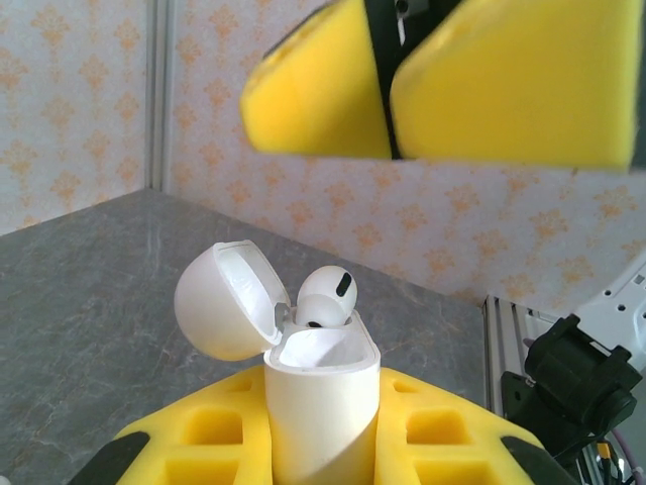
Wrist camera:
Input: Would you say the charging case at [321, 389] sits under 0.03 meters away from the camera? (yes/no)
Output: No.
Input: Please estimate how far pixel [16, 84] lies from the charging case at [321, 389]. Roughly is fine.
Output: 0.70 meters.
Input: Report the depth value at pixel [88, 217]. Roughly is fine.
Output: 0.67 meters.
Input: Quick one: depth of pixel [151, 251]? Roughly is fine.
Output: 0.62 meters.
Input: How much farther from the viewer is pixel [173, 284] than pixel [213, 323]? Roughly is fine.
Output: 0.49 meters.
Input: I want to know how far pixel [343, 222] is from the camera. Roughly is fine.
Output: 0.77 meters.
